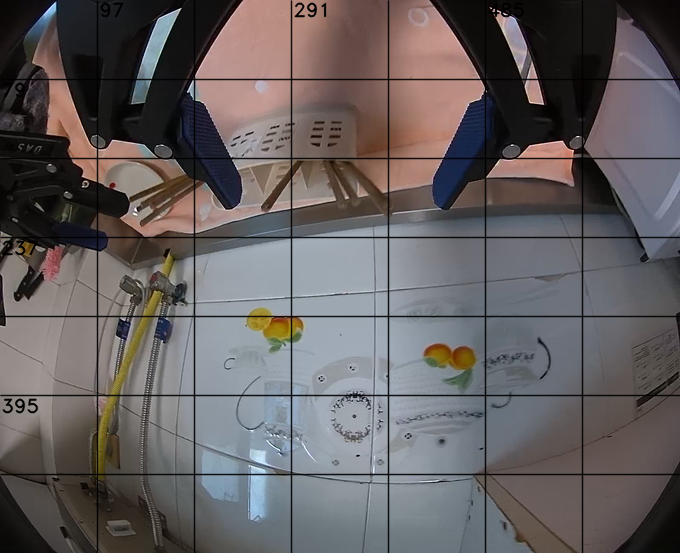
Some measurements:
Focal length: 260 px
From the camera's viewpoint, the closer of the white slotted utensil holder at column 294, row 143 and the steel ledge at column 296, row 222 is the white slotted utensil holder.
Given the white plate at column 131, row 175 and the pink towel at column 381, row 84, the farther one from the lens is the white plate.
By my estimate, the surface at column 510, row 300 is 287 millimeters from the camera.
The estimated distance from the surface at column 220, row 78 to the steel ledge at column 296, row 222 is 268 millimeters.
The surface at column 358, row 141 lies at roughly 375 millimeters from the camera.
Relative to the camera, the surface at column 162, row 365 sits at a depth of 399 millimeters.
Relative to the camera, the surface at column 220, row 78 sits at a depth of 266 millimeters.
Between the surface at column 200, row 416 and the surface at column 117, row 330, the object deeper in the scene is the surface at column 117, row 330.
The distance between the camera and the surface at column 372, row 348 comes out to 316 millimeters.
